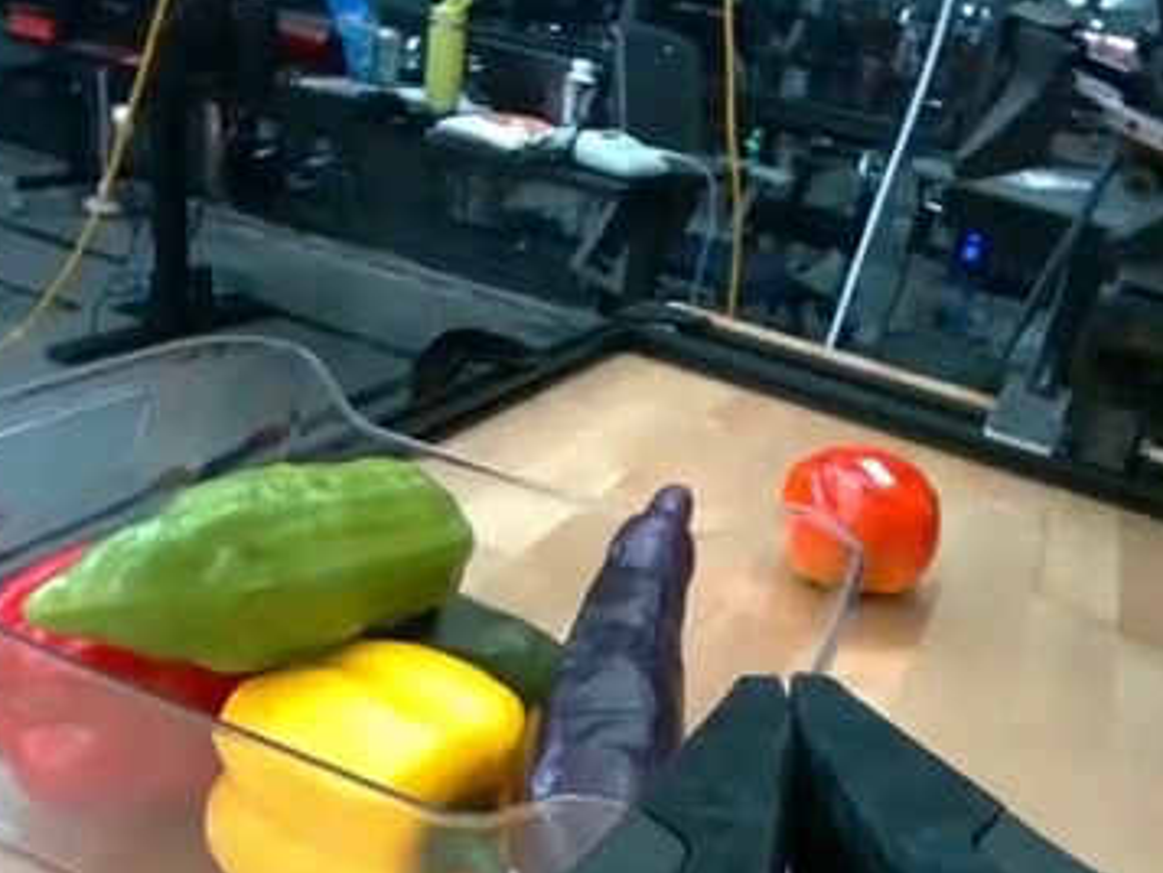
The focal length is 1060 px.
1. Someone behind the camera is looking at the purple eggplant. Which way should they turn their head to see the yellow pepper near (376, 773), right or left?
left
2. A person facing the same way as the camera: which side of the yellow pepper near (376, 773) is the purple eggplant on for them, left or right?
right
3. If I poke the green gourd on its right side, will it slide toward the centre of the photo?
no
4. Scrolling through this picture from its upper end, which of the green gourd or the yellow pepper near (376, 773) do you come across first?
the green gourd
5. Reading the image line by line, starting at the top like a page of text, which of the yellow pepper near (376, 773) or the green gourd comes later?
the yellow pepper
